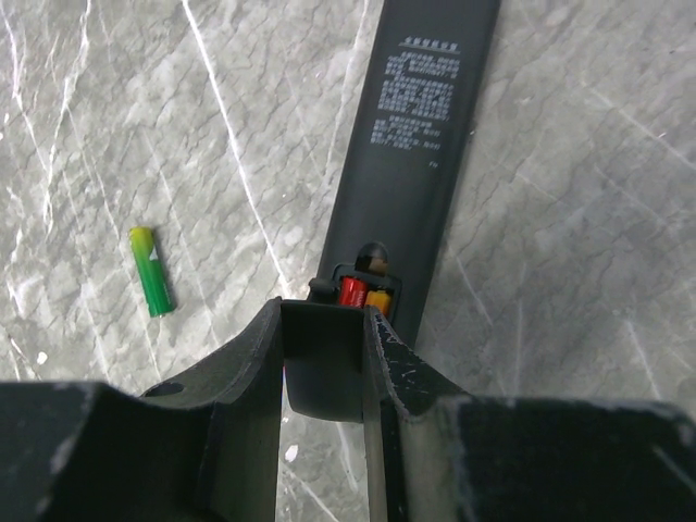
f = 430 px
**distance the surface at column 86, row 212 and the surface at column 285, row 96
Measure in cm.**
about 11.9 cm

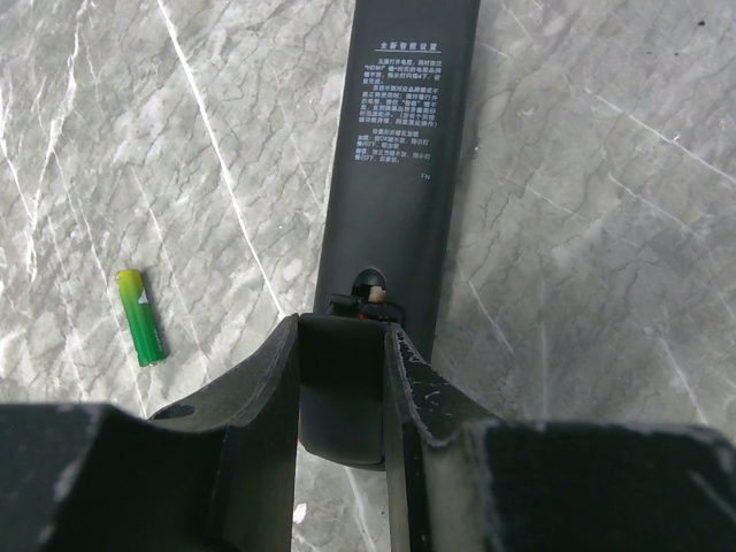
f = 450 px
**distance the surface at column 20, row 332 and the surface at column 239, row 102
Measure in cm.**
about 15.4 cm

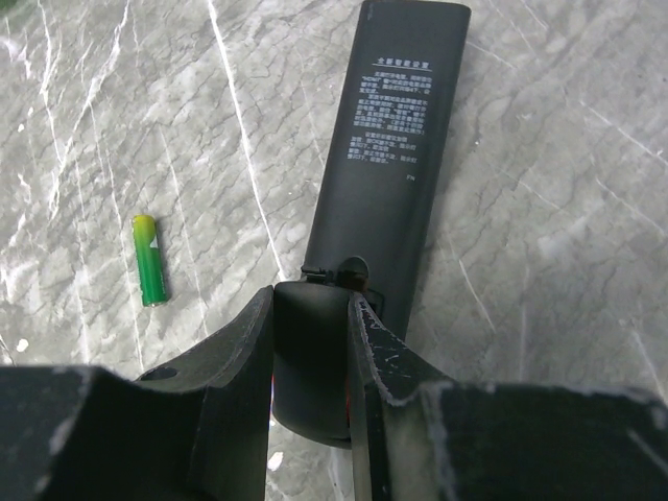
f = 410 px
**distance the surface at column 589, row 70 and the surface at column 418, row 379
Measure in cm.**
about 17.2 cm

